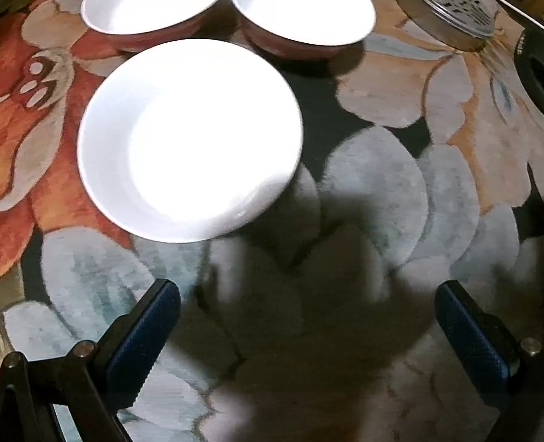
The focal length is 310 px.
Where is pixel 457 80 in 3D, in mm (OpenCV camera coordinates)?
(185, -142, 245)

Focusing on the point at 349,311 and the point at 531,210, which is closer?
the point at 349,311

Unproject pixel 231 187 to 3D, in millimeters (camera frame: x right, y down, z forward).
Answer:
(-23, -19, 172)

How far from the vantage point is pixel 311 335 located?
0.572 ft

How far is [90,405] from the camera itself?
0.052m

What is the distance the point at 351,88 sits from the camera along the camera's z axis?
0.719 ft

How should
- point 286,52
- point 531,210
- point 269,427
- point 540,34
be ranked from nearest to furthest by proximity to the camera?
point 269,427 → point 286,52 → point 531,210 → point 540,34

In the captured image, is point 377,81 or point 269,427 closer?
point 269,427

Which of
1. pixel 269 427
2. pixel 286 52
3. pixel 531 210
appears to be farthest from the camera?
pixel 531 210

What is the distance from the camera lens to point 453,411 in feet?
0.559

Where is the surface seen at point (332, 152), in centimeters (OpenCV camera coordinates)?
(4.1, -4.7, 20.3)

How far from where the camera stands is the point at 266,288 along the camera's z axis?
0.582ft

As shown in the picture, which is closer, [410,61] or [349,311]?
[349,311]

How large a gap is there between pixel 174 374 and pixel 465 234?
0.227 metres

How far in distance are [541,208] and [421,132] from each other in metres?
0.170

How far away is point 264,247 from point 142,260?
0.243 feet

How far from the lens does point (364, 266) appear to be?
0.618 ft

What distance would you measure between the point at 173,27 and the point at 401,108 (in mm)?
185

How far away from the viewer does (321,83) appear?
216mm

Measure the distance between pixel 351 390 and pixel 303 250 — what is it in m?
0.096

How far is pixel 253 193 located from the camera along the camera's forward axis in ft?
0.485

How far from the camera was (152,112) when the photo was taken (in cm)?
16.5

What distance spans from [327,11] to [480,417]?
0.363 meters
